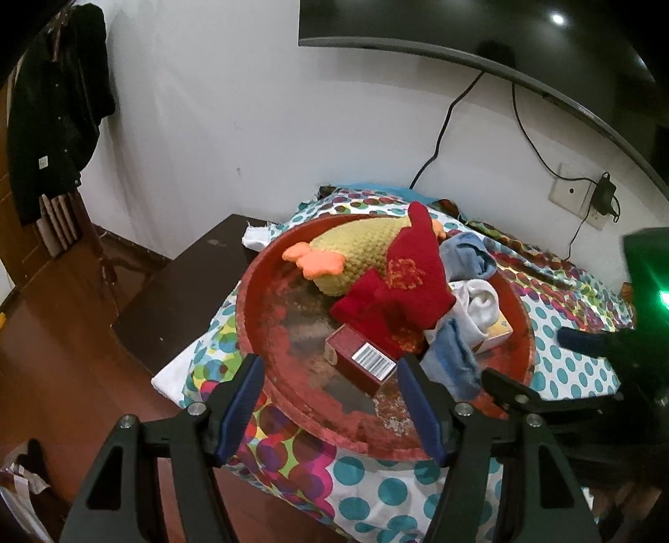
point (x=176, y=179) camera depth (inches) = 28.5
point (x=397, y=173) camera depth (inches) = 18.4
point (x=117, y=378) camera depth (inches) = 32.4
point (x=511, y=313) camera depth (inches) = 10.1
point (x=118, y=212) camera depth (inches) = 42.4
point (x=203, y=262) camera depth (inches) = 21.5
